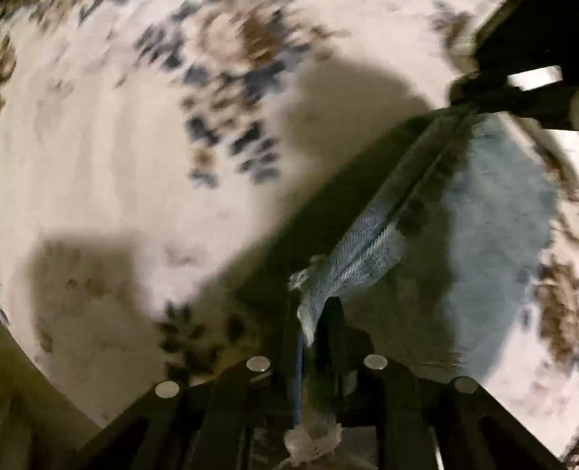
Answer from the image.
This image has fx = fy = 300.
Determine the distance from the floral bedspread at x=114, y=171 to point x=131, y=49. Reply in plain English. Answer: Roughly 0.154 meters.
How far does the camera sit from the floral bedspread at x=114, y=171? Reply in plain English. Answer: The depth is 0.220 meters.
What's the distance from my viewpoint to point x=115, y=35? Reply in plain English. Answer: Roughly 0.243 meters.
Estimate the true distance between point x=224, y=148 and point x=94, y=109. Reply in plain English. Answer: approx 0.153 meters
